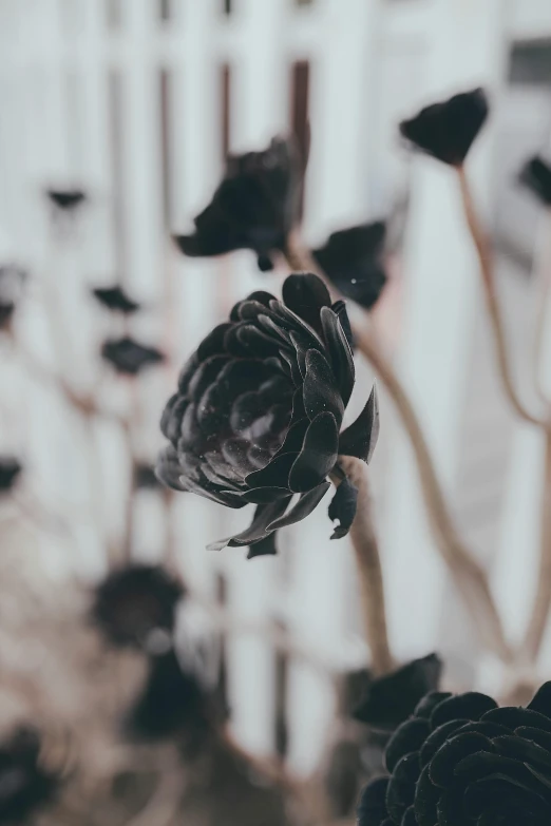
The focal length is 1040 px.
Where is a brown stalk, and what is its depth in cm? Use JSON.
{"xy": [429, 482], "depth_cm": 67.6}
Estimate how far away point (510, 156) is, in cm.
94.5
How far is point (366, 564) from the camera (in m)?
0.54
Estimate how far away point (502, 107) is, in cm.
93.6
